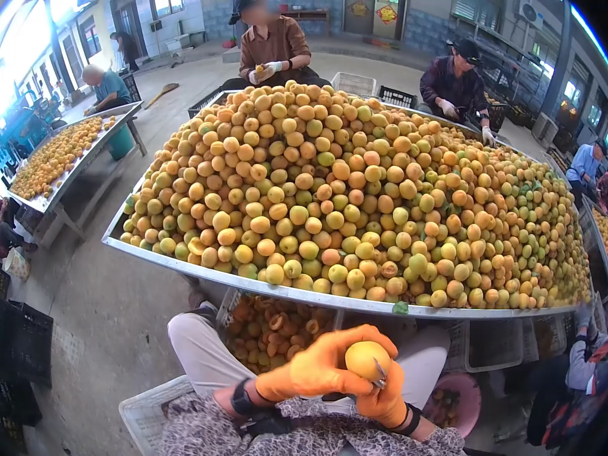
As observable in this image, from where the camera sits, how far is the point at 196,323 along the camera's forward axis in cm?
46.8

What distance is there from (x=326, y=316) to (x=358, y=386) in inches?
22.58

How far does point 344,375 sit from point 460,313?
1.437ft

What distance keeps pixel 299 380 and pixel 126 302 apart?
41.39 inches

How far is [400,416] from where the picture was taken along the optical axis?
0.768ft

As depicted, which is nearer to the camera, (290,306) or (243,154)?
(243,154)

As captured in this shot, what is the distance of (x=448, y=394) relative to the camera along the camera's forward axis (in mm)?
603

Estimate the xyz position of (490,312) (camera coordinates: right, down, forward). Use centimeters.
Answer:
(49.1, 21.9, 43.2)

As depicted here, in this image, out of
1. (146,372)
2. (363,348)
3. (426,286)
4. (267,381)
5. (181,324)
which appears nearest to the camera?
(363,348)

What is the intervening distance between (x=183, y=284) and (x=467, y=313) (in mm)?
1073

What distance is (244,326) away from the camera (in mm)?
659

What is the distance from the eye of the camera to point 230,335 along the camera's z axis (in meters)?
0.659

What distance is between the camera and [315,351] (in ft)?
0.759

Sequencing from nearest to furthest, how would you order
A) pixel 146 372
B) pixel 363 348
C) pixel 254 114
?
pixel 363 348, pixel 254 114, pixel 146 372

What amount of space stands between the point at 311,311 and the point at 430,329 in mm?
390

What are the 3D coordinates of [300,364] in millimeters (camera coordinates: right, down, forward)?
(-3, 153, 229)

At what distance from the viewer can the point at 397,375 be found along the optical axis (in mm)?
220

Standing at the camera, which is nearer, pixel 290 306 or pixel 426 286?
pixel 426 286

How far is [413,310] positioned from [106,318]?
4.155 ft

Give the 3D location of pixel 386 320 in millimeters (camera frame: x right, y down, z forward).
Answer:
(332, 369, 838)

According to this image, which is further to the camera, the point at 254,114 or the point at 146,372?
the point at 146,372

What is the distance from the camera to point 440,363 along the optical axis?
1.430 feet

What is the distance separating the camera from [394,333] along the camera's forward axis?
77.2 centimetres
